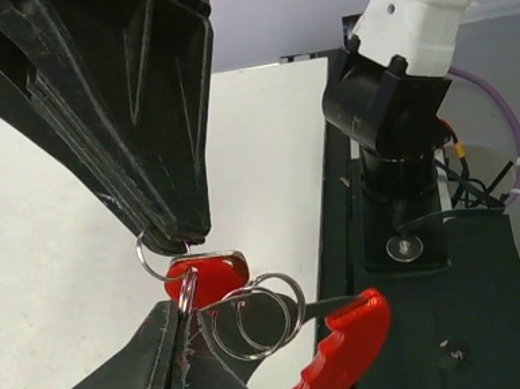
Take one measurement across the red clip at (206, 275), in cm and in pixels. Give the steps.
True size ≈ 1.5 cm
Edge pixels: (205, 256), (209, 305)
Size in pixels = √((209 − 205)² + (305 − 256)²) = 49 px
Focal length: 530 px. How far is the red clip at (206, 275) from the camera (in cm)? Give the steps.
Distance from the camera = focal length × true size ÷ size in pixels = 530 × 1.5 ÷ 49 = 16.2 cm
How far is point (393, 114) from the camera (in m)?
0.397
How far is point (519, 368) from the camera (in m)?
0.383
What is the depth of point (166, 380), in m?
0.092
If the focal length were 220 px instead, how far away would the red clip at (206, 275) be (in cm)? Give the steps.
Distance from the camera = focal length × true size ÷ size in pixels = 220 × 1.5 ÷ 49 = 6.7 cm
